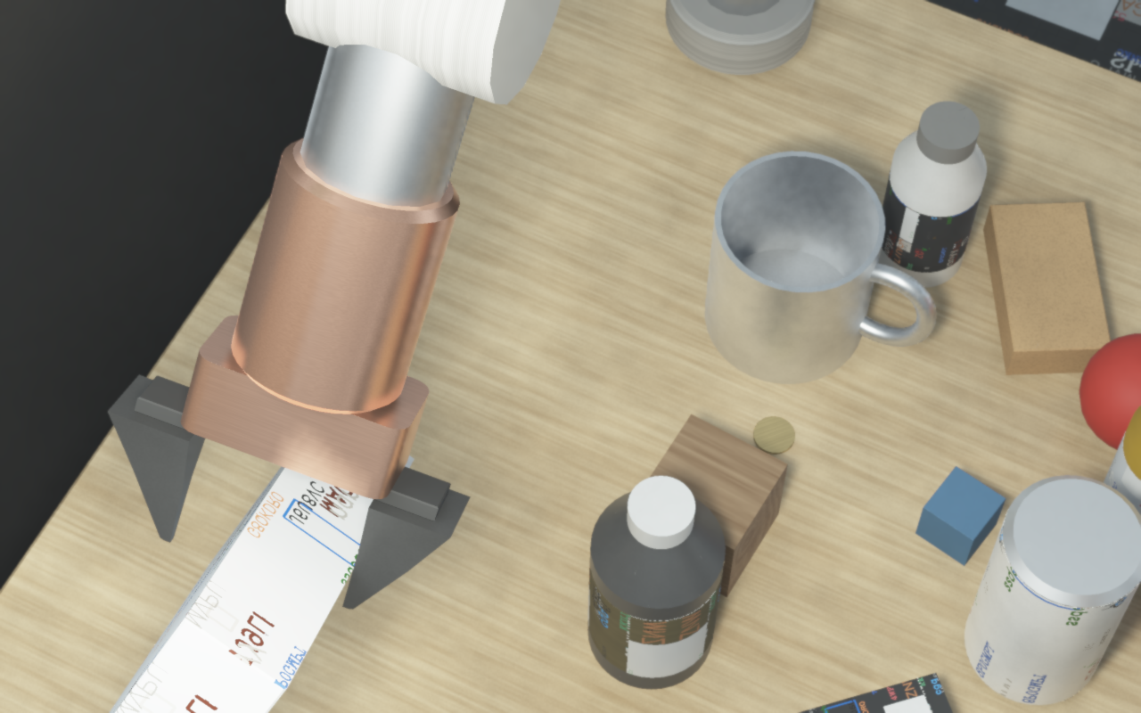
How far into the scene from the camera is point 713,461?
1143 millimetres

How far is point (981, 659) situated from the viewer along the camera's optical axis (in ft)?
3.70

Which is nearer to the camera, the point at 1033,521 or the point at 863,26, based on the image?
the point at 1033,521

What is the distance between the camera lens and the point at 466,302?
1.25 metres

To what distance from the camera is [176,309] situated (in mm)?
1573

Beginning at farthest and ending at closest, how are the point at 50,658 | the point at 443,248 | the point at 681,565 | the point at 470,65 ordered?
the point at 50,658, the point at 681,565, the point at 443,248, the point at 470,65

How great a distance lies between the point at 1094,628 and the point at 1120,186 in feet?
1.07

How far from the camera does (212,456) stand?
120.4 cm

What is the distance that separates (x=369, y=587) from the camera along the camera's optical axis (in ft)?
2.71

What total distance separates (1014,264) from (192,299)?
1.990 feet

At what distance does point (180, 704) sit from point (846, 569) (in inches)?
19.32

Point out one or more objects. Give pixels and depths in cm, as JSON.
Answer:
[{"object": "bottle", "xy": [654, 585], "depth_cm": 105.3}, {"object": "box", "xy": [255, 603], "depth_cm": 77.5}]

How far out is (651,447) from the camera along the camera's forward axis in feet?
3.96

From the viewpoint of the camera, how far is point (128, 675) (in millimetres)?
1142

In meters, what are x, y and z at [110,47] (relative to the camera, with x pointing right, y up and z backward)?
(-0.262, 0.176, -1.333)

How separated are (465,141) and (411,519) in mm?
535

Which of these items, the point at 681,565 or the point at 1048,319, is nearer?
the point at 681,565

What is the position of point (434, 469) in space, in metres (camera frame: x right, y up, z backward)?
(-0.070, -0.058, -1.201)
